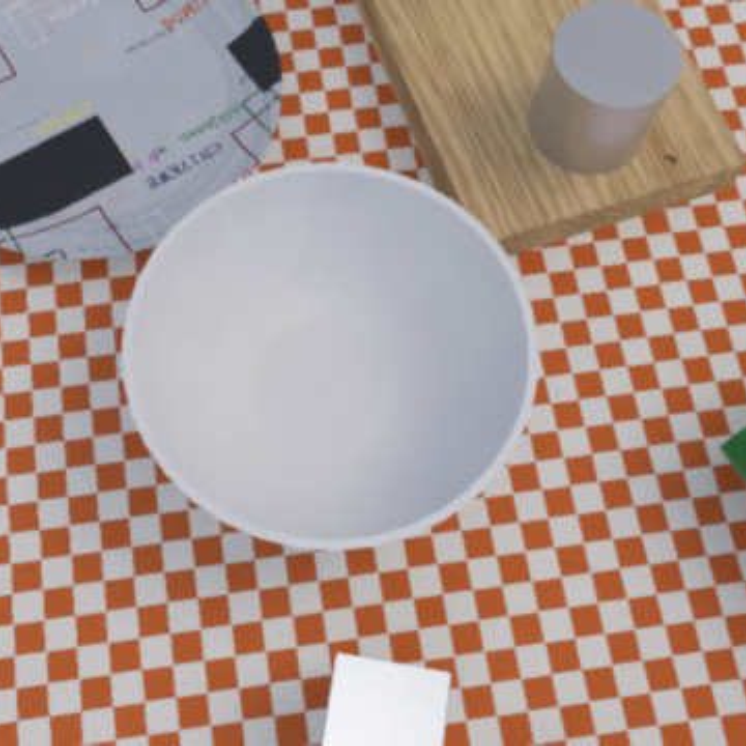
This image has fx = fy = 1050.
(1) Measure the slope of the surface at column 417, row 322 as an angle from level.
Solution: 37 deg
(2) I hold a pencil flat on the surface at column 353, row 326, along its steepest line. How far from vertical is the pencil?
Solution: 87 deg
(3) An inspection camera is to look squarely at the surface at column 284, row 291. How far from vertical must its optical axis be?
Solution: 36 deg
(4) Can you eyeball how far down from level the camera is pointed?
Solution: 69 deg
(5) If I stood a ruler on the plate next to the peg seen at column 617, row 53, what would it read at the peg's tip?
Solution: 1.7 inches
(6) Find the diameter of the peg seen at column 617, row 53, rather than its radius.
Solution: 1.7 inches
